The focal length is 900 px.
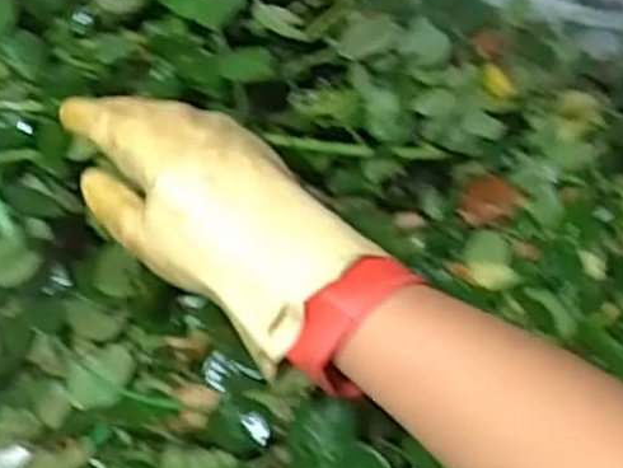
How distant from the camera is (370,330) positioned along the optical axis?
1.324 feet

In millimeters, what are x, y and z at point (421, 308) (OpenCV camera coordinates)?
(48, 33, 401)

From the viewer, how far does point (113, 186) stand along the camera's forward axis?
0.49m

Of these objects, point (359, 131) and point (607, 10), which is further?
point (607, 10)

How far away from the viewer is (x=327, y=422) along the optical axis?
51.1cm

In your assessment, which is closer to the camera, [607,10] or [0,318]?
[0,318]

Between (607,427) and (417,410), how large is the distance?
80 millimetres

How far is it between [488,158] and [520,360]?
1.485 ft

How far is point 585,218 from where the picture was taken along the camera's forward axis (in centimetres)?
78.6

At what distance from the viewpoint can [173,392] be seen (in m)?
0.65

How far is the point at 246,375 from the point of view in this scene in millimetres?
675

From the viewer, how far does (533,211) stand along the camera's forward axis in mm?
802

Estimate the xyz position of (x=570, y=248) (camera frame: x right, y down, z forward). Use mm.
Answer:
(215, 13, 773)

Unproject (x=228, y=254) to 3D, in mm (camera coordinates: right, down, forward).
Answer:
(-41, 10, 435)

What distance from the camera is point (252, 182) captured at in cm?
44.9

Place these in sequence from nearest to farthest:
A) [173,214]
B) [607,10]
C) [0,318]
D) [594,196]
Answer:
[173,214]
[0,318]
[594,196]
[607,10]

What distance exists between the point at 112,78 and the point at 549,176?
38.1 centimetres

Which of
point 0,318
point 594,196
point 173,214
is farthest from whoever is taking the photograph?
point 594,196

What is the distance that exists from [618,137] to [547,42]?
0.19 metres

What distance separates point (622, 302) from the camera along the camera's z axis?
0.68 metres

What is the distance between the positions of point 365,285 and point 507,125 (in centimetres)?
45.5

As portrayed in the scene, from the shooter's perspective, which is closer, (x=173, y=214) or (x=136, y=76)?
(x=173, y=214)

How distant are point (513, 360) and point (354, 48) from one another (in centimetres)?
55.1
